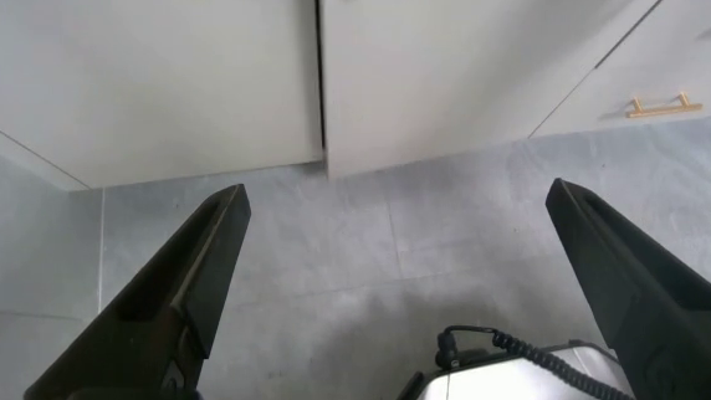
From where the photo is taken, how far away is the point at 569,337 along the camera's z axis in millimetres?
759

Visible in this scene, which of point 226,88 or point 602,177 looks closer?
point 226,88

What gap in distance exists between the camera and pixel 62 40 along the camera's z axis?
36.1cm

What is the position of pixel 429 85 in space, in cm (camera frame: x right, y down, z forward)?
(9.3, -14.4, 50.9)

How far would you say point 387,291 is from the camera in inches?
29.55

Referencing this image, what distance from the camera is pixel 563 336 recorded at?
0.759 metres

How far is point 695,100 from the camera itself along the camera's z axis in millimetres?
687

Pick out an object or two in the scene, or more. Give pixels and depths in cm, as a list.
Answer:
- grey floor [384,271]: 75.9 cm

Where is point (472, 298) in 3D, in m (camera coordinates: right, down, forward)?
(0.224, 0.188, 0.760)

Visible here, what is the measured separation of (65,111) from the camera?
45.2cm

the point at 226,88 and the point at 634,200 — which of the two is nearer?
the point at 226,88

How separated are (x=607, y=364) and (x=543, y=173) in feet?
1.391

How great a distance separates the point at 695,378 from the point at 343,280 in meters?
0.692

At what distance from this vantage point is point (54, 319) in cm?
60.2

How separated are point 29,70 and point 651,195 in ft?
3.496

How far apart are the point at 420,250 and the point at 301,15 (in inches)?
20.08

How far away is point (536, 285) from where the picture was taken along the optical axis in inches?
30.75

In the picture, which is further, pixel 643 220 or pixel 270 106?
pixel 643 220
